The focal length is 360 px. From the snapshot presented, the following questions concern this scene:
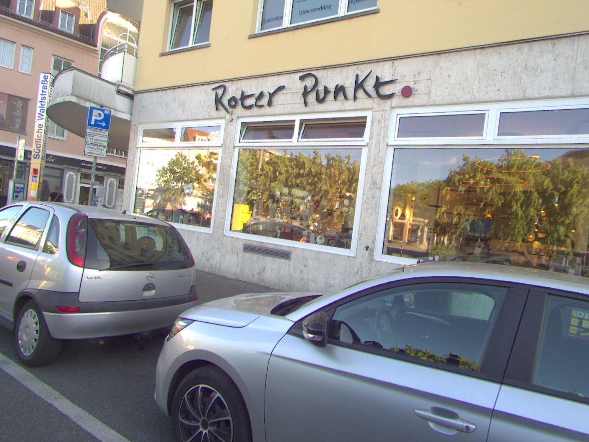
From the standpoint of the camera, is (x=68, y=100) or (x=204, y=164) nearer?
(x=68, y=100)

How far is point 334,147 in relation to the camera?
6977 mm

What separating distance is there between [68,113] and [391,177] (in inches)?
373

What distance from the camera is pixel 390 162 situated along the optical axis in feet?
20.8

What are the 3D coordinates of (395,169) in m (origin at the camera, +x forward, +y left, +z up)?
(6.63, -1.86, 0.91)

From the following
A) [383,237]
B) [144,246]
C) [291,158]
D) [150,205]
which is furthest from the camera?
[291,158]

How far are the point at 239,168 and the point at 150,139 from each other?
3.71m

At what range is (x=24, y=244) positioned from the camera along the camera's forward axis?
12.4ft

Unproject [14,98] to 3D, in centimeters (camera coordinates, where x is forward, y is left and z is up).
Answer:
(2295, 1694, 710)

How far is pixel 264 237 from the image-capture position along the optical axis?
8039mm

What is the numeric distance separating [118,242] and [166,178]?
7478 mm

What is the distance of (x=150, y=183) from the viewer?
10697 millimetres

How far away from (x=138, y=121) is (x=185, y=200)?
259 centimetres

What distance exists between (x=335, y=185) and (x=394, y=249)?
5685 mm

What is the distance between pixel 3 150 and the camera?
22719 millimetres

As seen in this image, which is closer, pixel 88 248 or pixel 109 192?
pixel 88 248

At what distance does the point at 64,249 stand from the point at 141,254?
2.06 ft

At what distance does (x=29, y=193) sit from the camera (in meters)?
16.1

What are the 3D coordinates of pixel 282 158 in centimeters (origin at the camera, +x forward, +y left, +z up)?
(1537, 50, 251)

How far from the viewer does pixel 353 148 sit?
6744 mm

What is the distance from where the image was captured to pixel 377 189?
6.39 meters

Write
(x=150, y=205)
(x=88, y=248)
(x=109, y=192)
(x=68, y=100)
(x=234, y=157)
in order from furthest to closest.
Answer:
(x=109, y=192) → (x=150, y=205) → (x=68, y=100) → (x=234, y=157) → (x=88, y=248)

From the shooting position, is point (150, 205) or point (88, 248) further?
point (150, 205)
